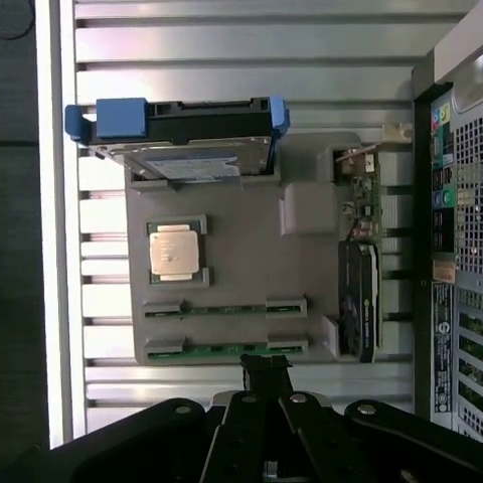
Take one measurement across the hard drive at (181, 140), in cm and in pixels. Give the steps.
Physical size ≈ 11.1 cm
Edges: (77, 141), (278, 140)
Apparent size = sqrt((278 - 77)^2 + (141 - 140)^2) = 201 px
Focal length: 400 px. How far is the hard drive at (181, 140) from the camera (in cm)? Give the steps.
Depth = focal length * physical size / apparent size = 400 * 11.1 / 201 = 22.1 cm
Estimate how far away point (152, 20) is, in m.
0.368
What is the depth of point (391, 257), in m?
0.373
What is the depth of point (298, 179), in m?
0.363
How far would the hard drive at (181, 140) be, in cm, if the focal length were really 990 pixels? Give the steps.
Depth = focal length * physical size / apparent size = 990 * 11.1 / 201 = 54.7 cm
